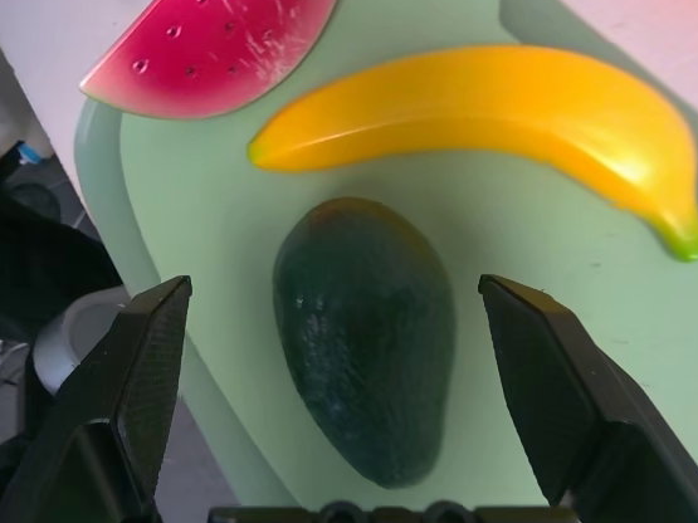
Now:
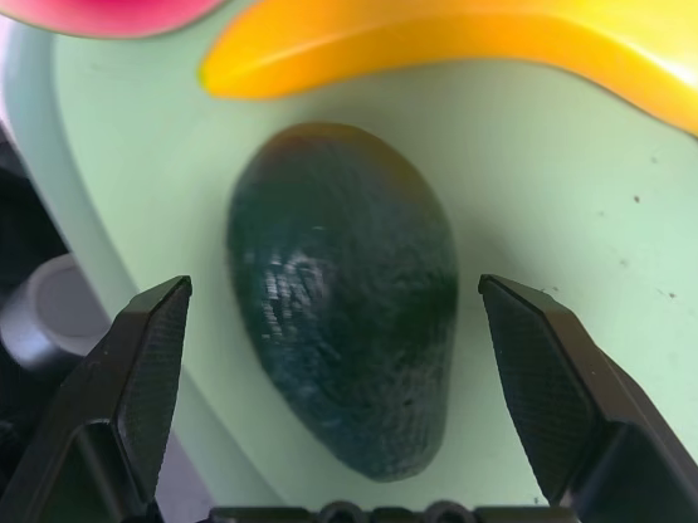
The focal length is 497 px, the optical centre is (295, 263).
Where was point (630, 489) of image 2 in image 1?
on the gripper
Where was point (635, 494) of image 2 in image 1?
on the gripper
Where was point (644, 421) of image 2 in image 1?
on the gripper
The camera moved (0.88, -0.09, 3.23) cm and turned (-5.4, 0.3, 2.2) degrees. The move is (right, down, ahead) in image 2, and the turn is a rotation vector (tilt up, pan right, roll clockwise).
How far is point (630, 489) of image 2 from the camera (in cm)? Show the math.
Match in image 1: it moves with the camera, so can't triangulate
Depth ≈ 7.5 cm
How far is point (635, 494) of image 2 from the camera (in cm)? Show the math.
Match in image 1: it moves with the camera, so can't triangulate
Depth ≈ 7.4 cm
